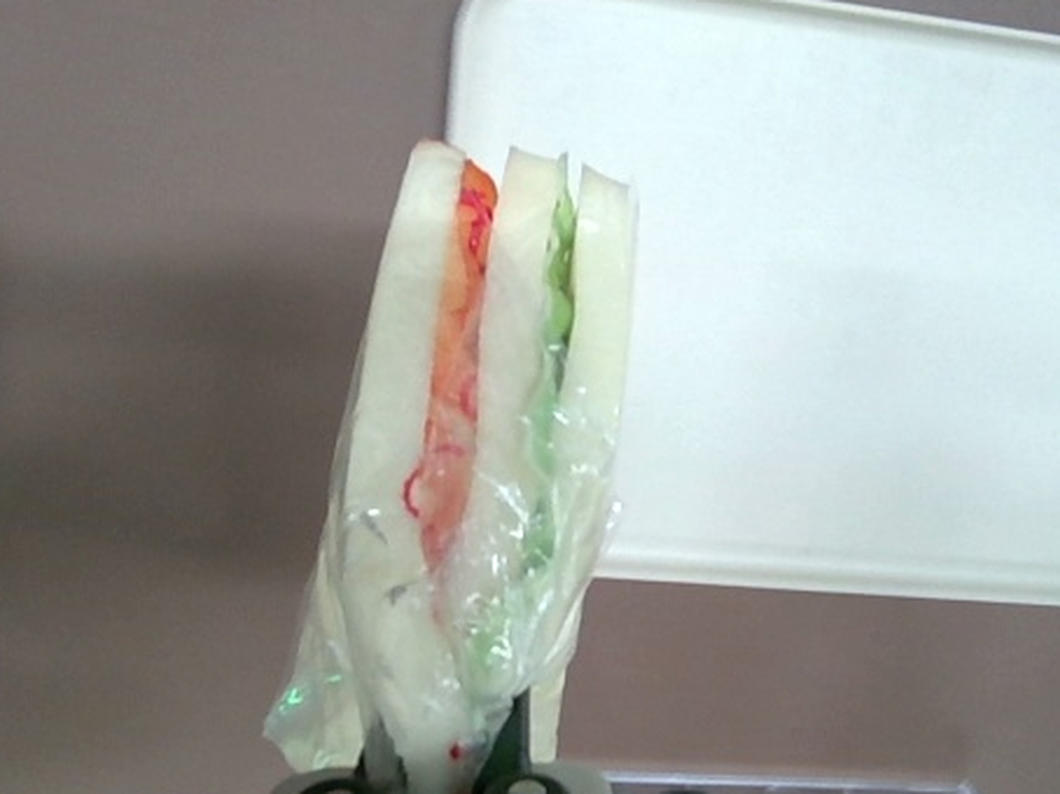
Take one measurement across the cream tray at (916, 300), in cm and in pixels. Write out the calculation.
Actual span ≈ 27.2 cm
Edges: (801, 589), (888, 12)
Span in the image = sqrt((888 - 801)^2 + (589 - 12)^2) = 584 px
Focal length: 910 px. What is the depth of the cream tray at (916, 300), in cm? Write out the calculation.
Distance from the camera = focal length * actual span / span in the image = 910 * 27.2 / 584 = 42.4 cm
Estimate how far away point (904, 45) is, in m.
0.389
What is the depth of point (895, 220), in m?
0.411
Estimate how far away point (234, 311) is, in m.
0.398
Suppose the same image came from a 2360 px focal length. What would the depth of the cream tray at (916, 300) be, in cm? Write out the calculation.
Distance from the camera = focal length * actual span / span in the image = 2360 * 27.2 / 584 = 109.9 cm
